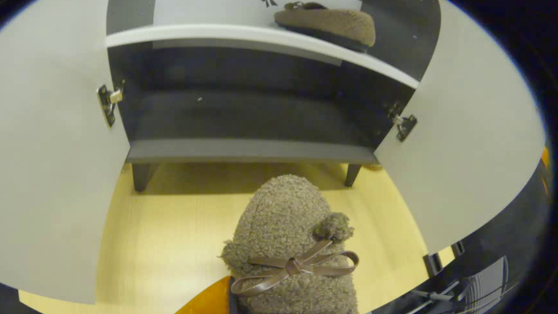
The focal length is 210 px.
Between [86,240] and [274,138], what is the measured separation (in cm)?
34.0

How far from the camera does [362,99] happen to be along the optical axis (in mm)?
487

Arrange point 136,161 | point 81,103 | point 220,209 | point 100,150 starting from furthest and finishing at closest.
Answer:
point 220,209, point 136,161, point 100,150, point 81,103

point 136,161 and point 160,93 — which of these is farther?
point 160,93

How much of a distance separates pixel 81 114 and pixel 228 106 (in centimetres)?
31.5

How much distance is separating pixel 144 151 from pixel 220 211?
7.15 inches

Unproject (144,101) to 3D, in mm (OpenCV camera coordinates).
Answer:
(-285, -150, 370)

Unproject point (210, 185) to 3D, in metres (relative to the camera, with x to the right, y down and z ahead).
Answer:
(-0.136, 0.064, 0.390)

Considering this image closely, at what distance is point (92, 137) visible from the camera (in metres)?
0.154

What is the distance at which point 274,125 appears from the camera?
41.1 centimetres

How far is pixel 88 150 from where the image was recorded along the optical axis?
0.146 m

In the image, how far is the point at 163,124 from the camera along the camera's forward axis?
1.088 ft

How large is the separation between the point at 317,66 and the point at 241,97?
22.5 cm

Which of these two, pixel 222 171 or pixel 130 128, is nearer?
pixel 130 128

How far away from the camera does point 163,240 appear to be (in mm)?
275

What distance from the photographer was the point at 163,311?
18.5 centimetres

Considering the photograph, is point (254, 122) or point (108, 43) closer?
point (108, 43)

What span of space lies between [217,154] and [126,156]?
149mm

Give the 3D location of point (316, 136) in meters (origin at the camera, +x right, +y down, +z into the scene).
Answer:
(0.077, -0.048, 0.420)

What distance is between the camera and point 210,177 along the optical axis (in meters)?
0.405

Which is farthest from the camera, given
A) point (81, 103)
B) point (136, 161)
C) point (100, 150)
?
point (136, 161)

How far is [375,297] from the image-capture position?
0.949 ft

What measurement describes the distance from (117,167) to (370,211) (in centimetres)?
52.7
